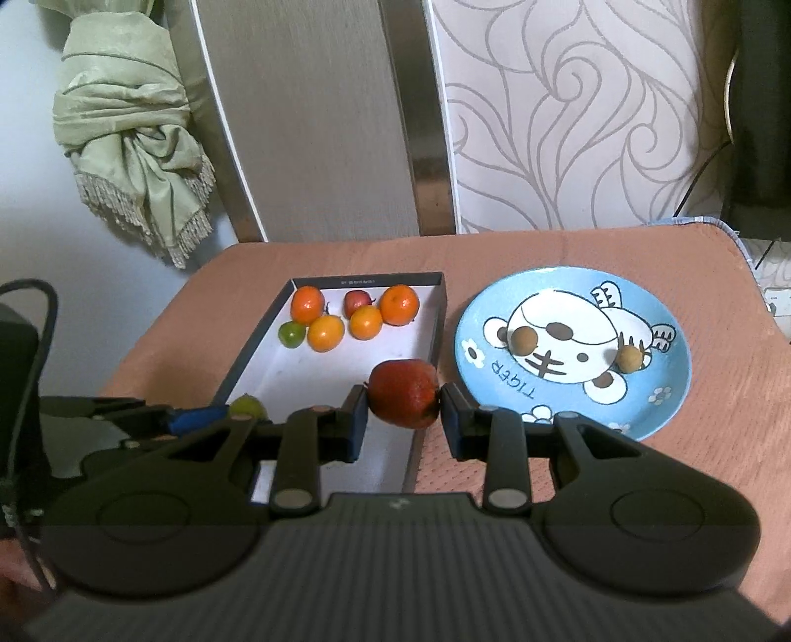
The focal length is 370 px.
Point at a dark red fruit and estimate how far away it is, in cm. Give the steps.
Location: (404, 393)
Opposite edges: (403, 359), (403, 427)
Span in the image = 427 - 359 = 68 px
Physical span ≈ 2.6 cm
Distance from the camera = focal length * physical span / span in the image = 370 * 2.6 / 68 = 14.1 cm
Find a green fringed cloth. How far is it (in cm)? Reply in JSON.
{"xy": [134, 129], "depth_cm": 40.6}
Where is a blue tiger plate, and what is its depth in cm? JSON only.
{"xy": [667, 394], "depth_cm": 22.3}
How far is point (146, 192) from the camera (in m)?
0.450
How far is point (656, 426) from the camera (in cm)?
19.6
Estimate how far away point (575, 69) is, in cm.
40.7
